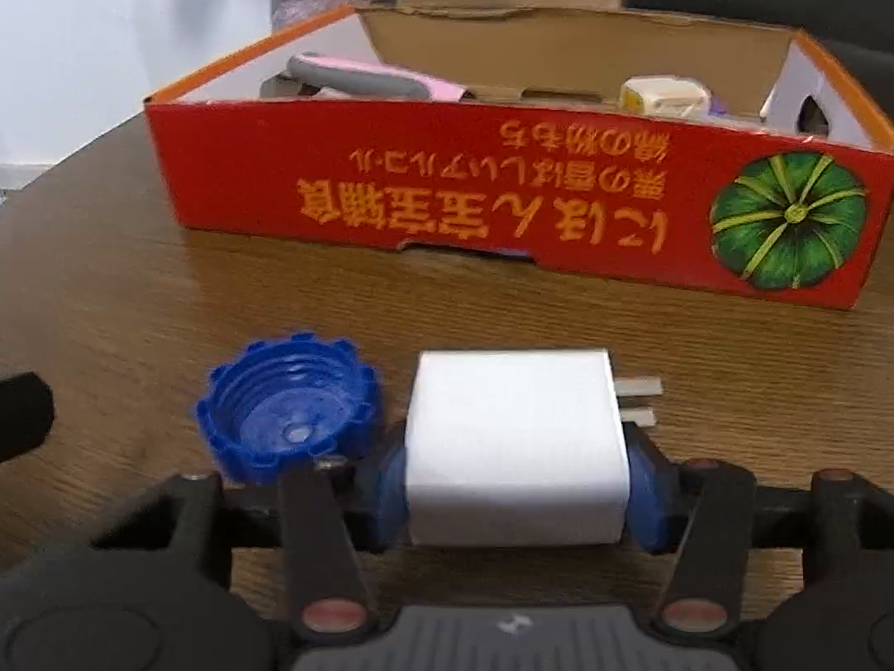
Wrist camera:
Input: Given that the box @ column 770, row 202 won't move, must the white block @ column 513, row 437 go left or right to reach it?
Output: right
Input: Is the white block @ column 513, row 437 too wide for the robot's fingers, which open to 2 cm? Reply YES or NO.
Output: YES
Input: In the frame, is the white block @ column 513, row 437 to the right or to the left of the blue cap @ column 301, row 396?
Output: right
Input: The white block @ column 513, row 437 is where the box @ column 770, row 202 needs to go. Does it have to move closer to the camera or farther from the camera?
Output: closer
Input: In the image, to move the white block @ column 513, row 437 to the box @ column 770, row 202, is the direction down or up?
Output: up
Input: If the blue cap @ column 301, row 396 were slid to the box @ column 770, row 202, which way would it move in the image, down or up?
Output: up
